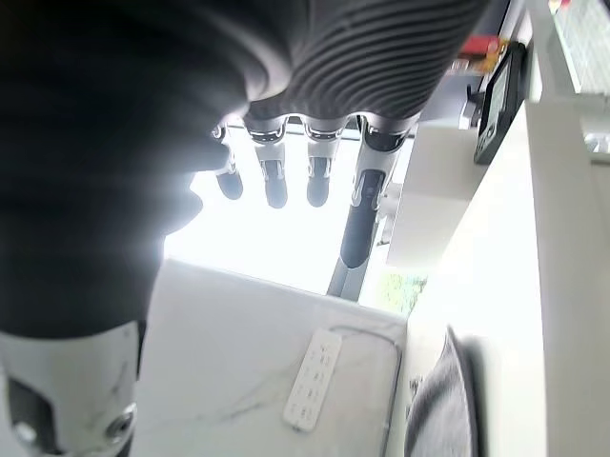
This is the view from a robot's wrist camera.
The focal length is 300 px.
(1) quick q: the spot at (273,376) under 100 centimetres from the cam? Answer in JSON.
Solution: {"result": true}
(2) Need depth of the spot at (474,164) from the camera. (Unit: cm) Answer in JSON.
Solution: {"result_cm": 56.7}
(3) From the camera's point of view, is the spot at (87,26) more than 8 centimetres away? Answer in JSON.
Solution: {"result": false}
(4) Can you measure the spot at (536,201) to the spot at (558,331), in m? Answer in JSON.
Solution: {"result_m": 0.108}
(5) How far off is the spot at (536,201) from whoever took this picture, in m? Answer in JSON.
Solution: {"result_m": 0.243}
